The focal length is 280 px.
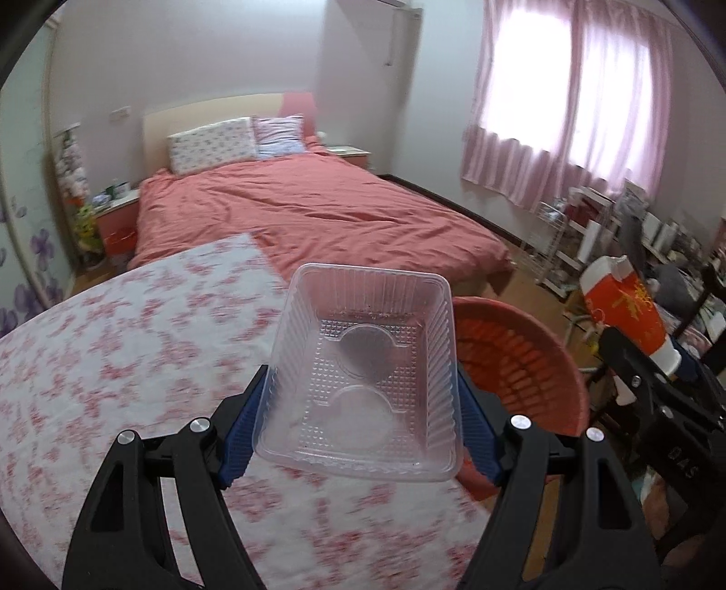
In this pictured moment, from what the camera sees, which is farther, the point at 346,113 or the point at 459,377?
the point at 346,113

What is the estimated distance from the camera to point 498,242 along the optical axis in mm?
1176

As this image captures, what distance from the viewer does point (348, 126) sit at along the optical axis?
249.5cm

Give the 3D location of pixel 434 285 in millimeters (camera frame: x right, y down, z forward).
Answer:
(37, -6, 137)

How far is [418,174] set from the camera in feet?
9.509

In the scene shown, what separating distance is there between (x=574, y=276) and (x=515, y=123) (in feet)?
4.444

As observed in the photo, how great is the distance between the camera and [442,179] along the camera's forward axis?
8.827ft

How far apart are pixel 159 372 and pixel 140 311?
0.122 meters

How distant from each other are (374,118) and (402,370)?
124.56 inches

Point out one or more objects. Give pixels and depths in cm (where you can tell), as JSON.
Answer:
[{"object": "floral tablecloth", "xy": [136, 340], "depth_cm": 25.9}, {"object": "clear plastic tray", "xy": [363, 376]}]

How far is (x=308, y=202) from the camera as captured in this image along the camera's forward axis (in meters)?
1.287

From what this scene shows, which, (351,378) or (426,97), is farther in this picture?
(426,97)

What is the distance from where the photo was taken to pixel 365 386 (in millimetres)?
131

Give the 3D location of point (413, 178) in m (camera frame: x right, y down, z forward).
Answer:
(0.593, -1.354, 2.978)

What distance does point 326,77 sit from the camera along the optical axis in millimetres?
2025

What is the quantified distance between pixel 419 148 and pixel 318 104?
1.200 meters

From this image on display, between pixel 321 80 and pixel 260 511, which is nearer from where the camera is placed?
pixel 260 511

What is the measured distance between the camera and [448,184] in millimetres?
2650
